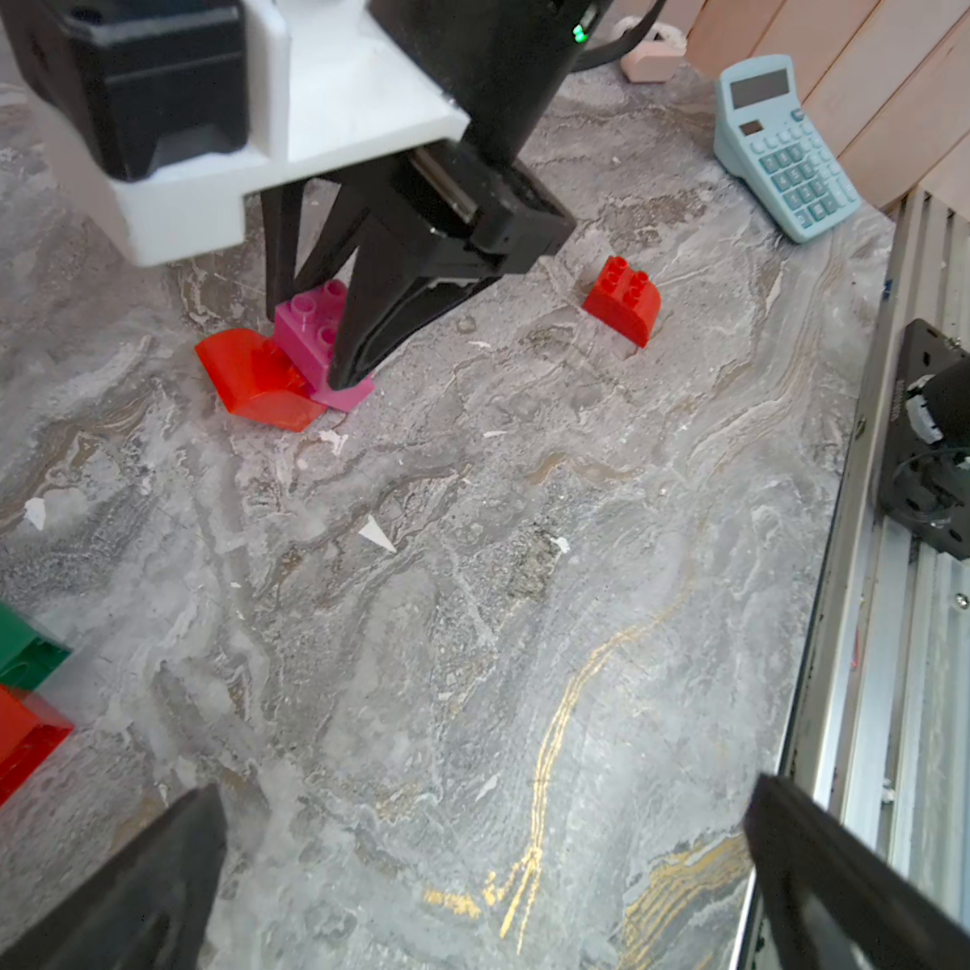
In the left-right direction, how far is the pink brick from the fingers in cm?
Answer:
left: 6.8
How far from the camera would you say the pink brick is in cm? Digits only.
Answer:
20.9
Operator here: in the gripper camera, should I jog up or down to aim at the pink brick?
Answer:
up
